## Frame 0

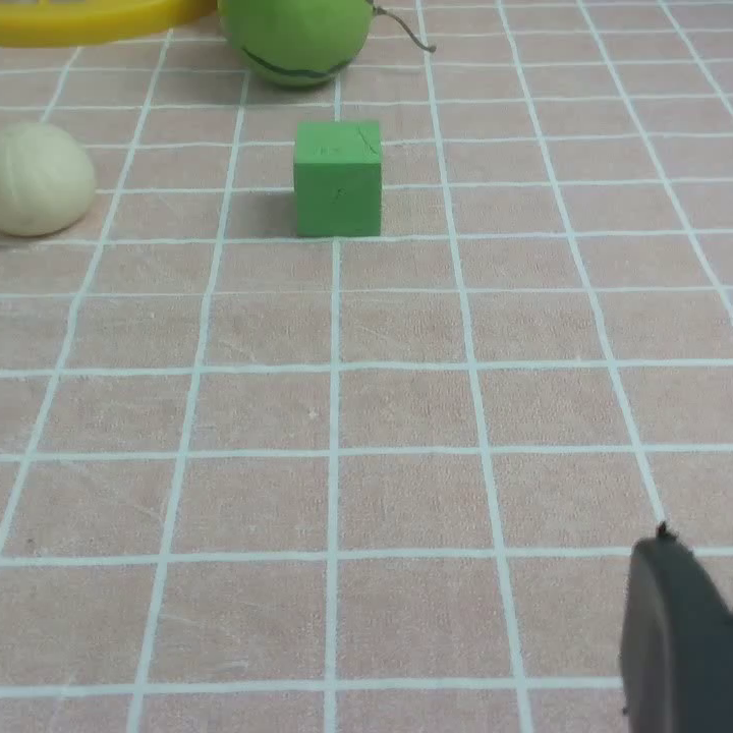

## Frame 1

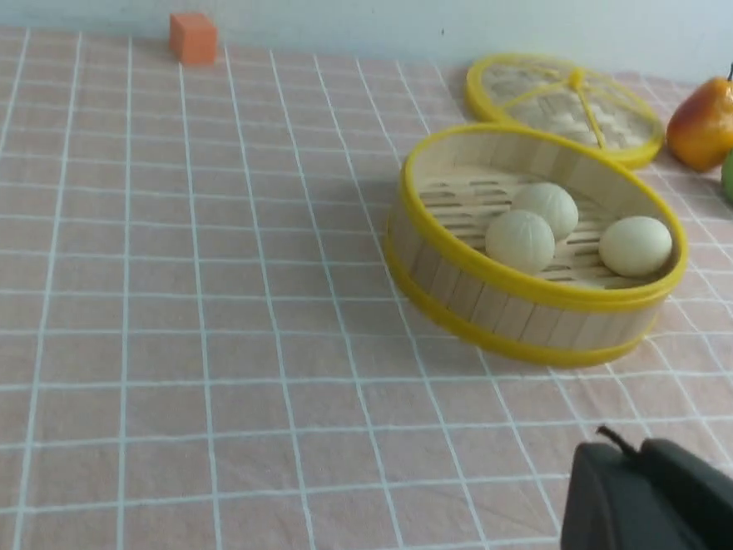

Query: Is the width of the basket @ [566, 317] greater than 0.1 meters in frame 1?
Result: Yes.
